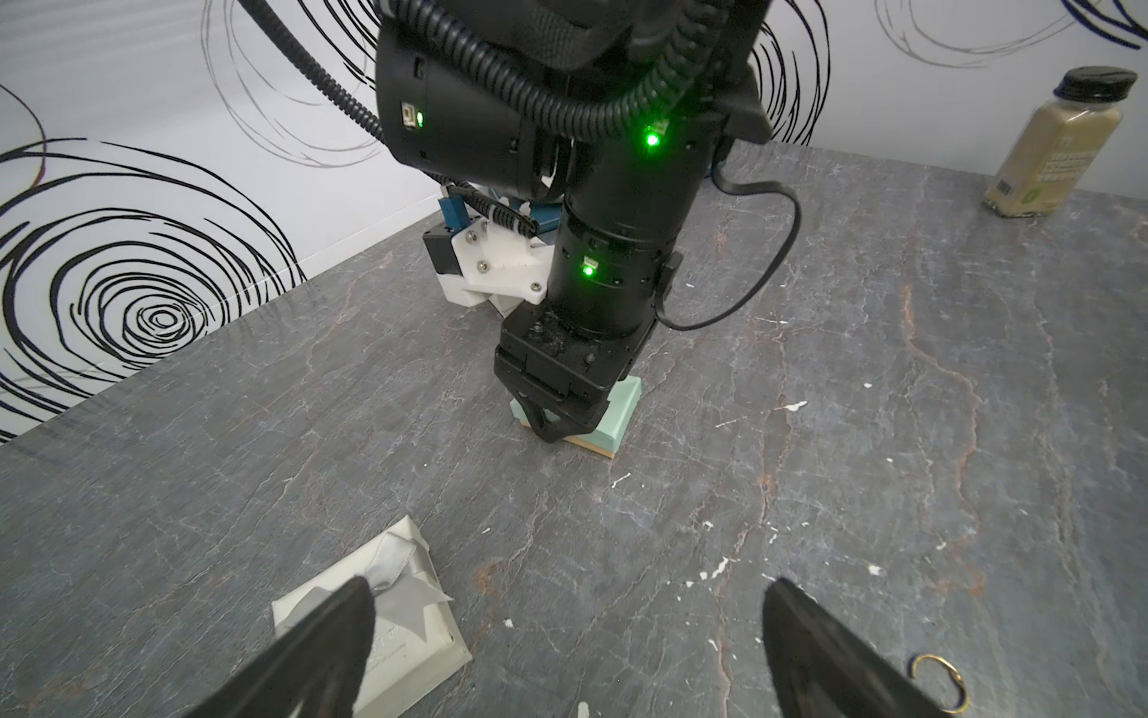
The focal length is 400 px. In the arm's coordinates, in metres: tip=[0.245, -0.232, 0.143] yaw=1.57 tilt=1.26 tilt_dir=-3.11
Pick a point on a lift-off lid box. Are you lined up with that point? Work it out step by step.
Lift-off lid box: pixel (621, 406)
Spot straight below the gripper: (609, 694)
Error right in the image ≈ 0.020 m
Error up in the image ≈ 0.140 m
Image right, in the arm's axes = (cos(yaw), sin(yaw)) = (cos(1.57), sin(1.57)) = (0.001, 1.000)
Image up, in the arm's axes = (-sin(yaw), cos(yaw)) = (-1.000, 0.001)
Move = error right × image right + error up × image up = 0.020 × (0.001, 1.000) + 0.140 × (-1.000, 0.001) = (-0.140, 0.020) m
Goal = tip + move = (0.245, -0.232) + (-0.140, 0.020) = (0.105, -0.212) m
Distance to move = √((-0.140)² + 0.020²) = 0.141 m
Lined up (within 0.02 m)? 0.141 ≥ 0.02, so no
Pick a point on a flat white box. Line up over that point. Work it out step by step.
Flat white box: pixel (422, 633)
Spot straight below the gripper: (609, 694)
Error right in the image ≈ -0.083 m
Error up in the image ≈ 0.018 m
Image right, in the arm's axes = (cos(yaw), sin(yaw)) = (cos(1.57), sin(1.57)) = (0.001, 1.000)
Image up, in the arm's axes = (-sin(yaw), cos(yaw)) = (-1.000, 0.001)
Move = error right × image right + error up × image up = -0.083 × (0.001, 1.000) + 0.018 × (-1.000, 0.001) = (-0.018, -0.083) m
Goal = tip + move = (0.245, -0.232) + (-0.018, -0.083) = (0.227, -0.315) m
Distance to move = √((-0.018)² + (-0.083)²) = 0.085 m
Lined up before moving (within 0.02 m)? 0.085 ≥ 0.02, so no
